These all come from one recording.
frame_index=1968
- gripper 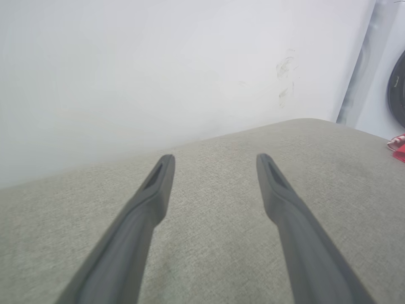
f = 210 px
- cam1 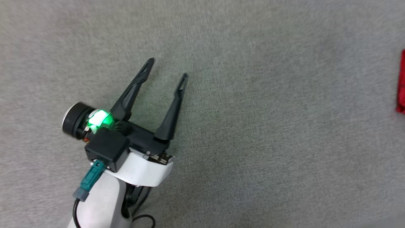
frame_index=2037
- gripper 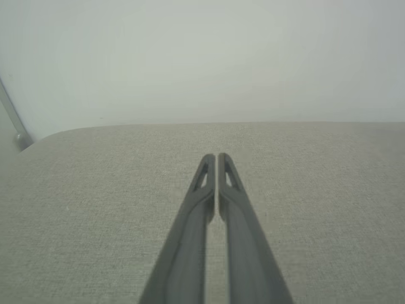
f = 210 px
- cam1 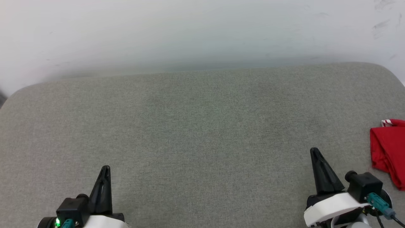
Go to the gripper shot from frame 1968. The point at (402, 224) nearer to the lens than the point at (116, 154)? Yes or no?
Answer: Yes.
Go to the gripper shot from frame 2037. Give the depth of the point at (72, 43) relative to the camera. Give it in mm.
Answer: 579 millimetres.
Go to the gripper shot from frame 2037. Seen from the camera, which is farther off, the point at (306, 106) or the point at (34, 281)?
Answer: The point at (306, 106).
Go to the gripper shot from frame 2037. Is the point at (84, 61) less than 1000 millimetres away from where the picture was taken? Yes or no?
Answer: Yes.
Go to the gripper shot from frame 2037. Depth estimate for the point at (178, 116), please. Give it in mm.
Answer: 669 millimetres.
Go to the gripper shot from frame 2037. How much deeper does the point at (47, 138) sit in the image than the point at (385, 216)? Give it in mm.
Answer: 249 millimetres.
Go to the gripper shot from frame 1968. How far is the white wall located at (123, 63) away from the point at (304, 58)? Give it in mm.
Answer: 610 millimetres.
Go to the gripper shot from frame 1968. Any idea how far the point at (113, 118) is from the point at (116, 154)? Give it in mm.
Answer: 82 millimetres.
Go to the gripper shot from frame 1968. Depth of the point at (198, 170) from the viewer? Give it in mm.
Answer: 273 millimetres.
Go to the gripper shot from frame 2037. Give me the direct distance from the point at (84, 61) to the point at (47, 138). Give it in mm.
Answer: 268 millimetres.
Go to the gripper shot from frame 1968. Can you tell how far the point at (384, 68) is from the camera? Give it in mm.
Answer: 853 millimetres.
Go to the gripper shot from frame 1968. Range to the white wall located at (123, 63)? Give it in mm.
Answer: 418 millimetres.
